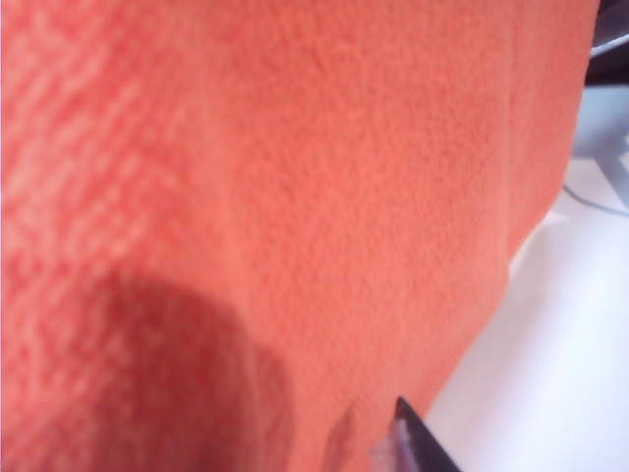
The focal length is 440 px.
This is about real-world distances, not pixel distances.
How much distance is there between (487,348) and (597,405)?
0.187 ft

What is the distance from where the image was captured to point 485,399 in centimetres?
21.8

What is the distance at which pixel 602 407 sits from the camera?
220mm

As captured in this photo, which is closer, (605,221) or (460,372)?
(460,372)

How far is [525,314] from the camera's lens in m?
0.243

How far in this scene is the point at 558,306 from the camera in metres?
0.247

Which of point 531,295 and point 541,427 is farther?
point 531,295

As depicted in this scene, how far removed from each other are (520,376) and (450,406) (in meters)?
0.041

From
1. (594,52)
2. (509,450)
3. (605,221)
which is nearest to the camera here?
(509,450)

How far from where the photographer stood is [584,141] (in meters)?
0.317

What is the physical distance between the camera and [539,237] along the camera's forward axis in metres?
0.270

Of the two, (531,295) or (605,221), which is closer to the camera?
(531,295)

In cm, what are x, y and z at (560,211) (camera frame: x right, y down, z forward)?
(14.9, -1.6, 28.2)

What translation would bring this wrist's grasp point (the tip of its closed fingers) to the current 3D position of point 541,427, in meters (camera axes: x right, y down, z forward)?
(0.113, 0.053, 0.118)

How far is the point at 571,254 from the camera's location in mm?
266

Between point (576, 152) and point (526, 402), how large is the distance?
7.19 inches

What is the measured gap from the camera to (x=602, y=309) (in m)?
0.249

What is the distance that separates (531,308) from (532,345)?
0.85 inches

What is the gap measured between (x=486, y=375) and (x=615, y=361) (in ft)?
0.233

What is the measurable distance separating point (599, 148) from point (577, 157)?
0.021 metres

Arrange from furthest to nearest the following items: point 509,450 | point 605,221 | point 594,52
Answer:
point 605,221 → point 594,52 → point 509,450

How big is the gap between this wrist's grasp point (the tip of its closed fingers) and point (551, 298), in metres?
0.206

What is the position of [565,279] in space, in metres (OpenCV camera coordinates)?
(0.139, 0.024, 0.256)

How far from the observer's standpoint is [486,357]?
0.229 m

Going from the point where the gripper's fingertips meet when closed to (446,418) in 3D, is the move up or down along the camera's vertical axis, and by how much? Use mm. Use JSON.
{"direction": "down", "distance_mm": 48}

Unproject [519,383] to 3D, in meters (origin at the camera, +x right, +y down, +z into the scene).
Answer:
(0.098, 0.073, 0.223)
